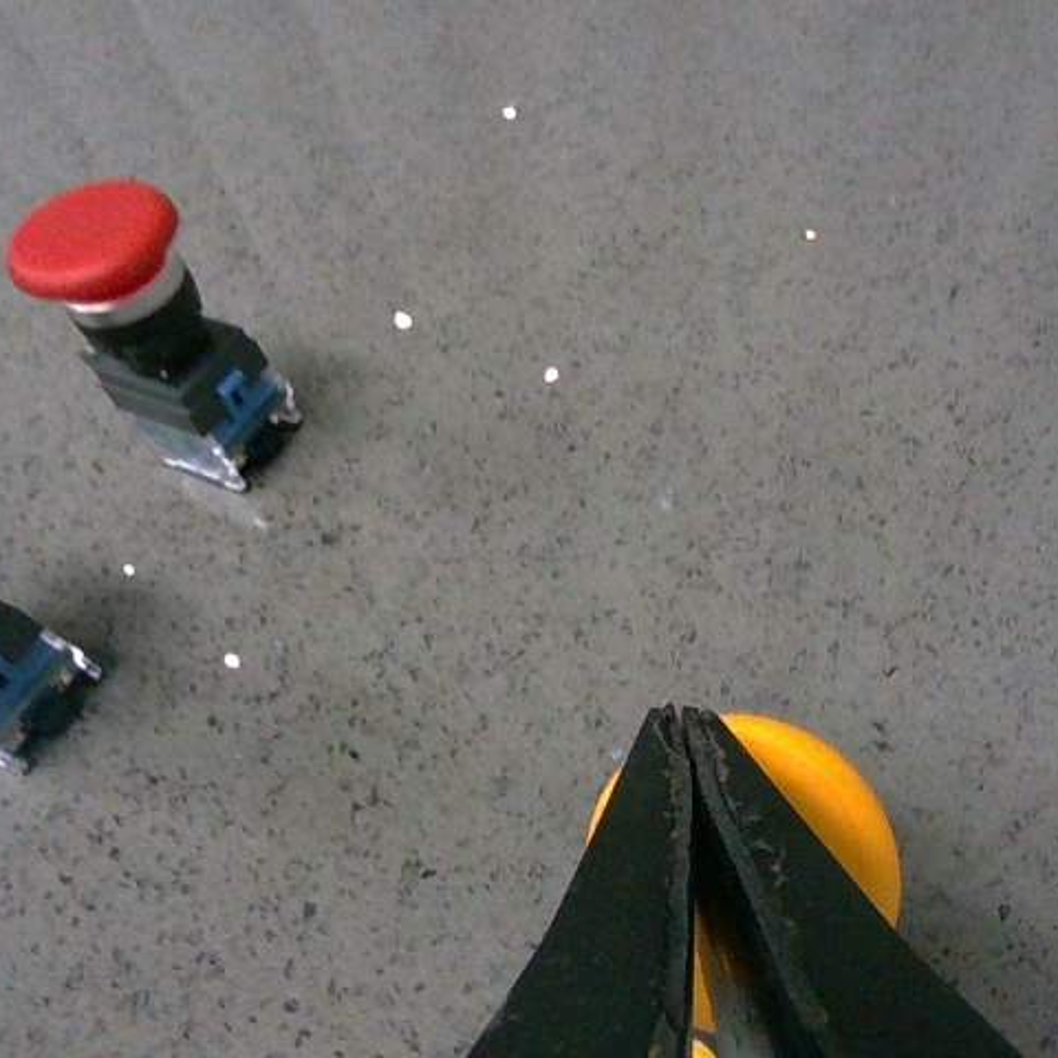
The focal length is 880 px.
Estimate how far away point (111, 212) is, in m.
0.200
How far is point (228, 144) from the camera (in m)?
0.362
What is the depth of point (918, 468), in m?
0.237
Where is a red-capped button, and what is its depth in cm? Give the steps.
Position in the image: (95, 243)
Endpoints: (9, 242), (170, 242)
Size in the image = 170 - 9 = 161 px
True size ≈ 3.6 cm
Depth = focal length × true size / size in the image = 880 × 3.6 / 161 = 19.7 cm
